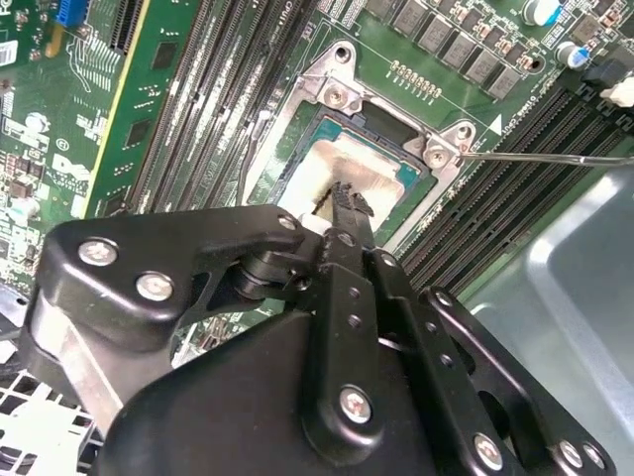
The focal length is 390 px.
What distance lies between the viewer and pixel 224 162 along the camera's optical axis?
0.533 feet

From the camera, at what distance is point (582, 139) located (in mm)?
152

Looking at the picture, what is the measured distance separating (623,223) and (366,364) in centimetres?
14.0

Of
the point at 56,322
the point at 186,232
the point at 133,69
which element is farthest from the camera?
the point at 133,69

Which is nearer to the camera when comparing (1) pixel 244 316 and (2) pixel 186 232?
(2) pixel 186 232

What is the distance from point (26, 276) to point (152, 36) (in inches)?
6.31

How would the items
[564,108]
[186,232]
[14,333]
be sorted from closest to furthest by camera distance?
[186,232]
[564,108]
[14,333]

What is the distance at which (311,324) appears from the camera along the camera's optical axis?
8.3cm

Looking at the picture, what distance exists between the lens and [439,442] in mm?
69

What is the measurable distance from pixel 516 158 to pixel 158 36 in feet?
0.414

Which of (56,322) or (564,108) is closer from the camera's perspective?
(56,322)

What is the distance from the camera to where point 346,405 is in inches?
2.40

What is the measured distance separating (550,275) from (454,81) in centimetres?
9.4

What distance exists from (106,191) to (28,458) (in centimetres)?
17.5

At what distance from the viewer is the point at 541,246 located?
7.05 inches

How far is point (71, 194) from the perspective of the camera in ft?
0.576

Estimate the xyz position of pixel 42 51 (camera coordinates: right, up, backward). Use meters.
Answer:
(-0.089, 0.060, -0.127)

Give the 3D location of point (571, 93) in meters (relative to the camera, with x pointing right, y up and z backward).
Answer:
(0.091, 0.051, -0.139)

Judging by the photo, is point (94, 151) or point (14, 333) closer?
point (94, 151)

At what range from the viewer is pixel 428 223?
0.585 feet

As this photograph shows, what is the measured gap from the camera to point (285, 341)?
0.076 metres

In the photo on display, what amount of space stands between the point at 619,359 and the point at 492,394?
0.213 ft

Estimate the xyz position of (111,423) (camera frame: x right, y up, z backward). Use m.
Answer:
(-0.028, -0.026, -0.054)
